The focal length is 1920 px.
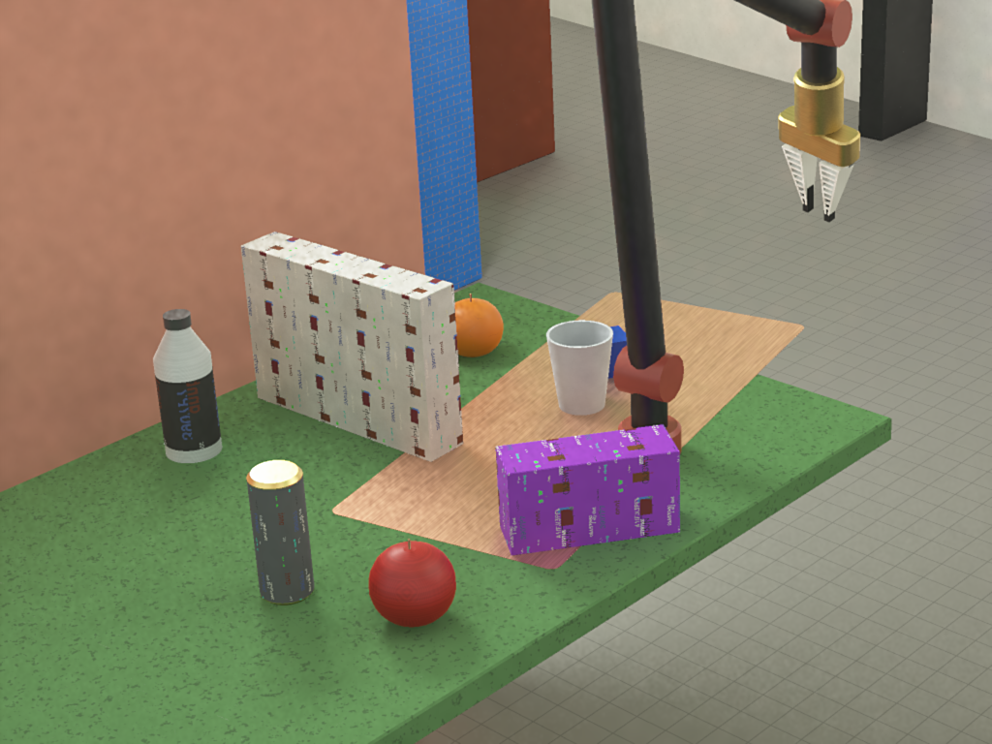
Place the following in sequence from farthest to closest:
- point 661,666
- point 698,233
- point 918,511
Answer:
point 698,233, point 918,511, point 661,666

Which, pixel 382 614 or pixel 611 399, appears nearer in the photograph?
pixel 382 614

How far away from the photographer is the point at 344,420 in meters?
2.17

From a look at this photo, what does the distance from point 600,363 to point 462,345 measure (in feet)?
0.72

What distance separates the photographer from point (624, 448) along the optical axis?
190.9 cm

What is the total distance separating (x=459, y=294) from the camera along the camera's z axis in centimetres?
252.4

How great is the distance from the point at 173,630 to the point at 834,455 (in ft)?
2.41

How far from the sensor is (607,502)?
6.255ft

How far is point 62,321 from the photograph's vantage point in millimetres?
2230

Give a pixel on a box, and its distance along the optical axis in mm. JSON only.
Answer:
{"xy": [588, 489], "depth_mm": 1896}

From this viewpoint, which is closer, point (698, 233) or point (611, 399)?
point (611, 399)

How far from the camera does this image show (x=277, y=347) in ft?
7.24

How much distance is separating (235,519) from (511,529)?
30.6cm

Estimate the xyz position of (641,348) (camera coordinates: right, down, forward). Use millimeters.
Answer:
(153, -25, 2016)

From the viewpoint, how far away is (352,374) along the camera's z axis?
2.14 metres

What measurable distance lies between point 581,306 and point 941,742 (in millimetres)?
1675

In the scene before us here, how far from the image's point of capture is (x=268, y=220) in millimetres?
2419

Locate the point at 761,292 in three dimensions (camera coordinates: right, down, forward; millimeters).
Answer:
(584, -176, 4219)
